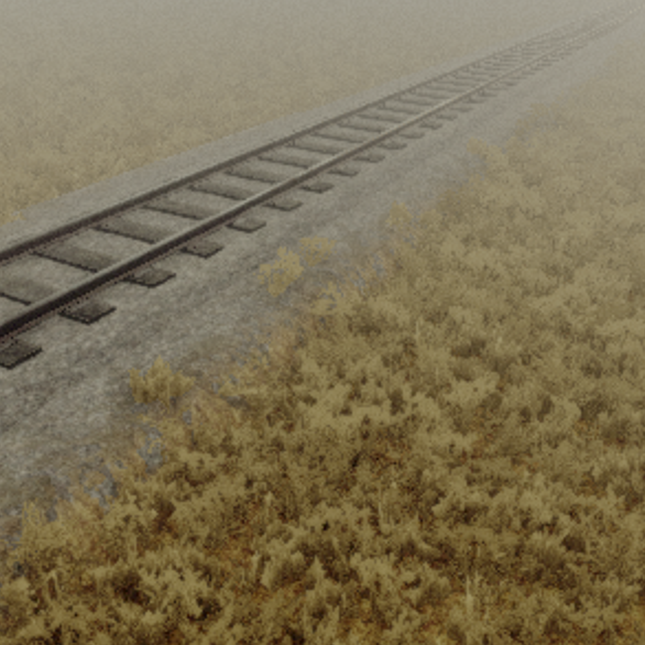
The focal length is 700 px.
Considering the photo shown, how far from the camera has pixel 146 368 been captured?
24.8ft

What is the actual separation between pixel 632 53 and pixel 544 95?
1236 cm

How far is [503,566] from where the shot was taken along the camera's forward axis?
5.51 meters

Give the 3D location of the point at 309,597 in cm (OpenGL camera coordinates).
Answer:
(-9, -210, -522)

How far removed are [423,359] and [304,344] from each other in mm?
1569

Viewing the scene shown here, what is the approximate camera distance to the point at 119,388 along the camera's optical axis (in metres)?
7.21

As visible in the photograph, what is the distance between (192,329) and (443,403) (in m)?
3.04

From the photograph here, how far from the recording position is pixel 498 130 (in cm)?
1710

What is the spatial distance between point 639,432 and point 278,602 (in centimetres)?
411

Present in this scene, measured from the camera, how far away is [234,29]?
33.3 metres

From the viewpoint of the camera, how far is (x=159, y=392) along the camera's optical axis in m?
6.92

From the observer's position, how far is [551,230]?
12456mm

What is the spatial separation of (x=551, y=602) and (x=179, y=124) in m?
15.5

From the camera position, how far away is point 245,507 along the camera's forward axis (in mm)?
6254

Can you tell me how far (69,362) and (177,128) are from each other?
10.9 m

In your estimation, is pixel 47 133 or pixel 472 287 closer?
pixel 472 287

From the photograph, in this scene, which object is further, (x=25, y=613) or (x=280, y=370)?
(x=280, y=370)

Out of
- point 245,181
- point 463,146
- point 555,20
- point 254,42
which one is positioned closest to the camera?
point 245,181

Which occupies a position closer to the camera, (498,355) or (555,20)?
(498,355)

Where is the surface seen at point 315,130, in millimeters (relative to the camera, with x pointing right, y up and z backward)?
(-99, 4083, -15592)

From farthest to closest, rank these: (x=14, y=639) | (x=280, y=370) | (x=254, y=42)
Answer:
(x=254, y=42)
(x=280, y=370)
(x=14, y=639)
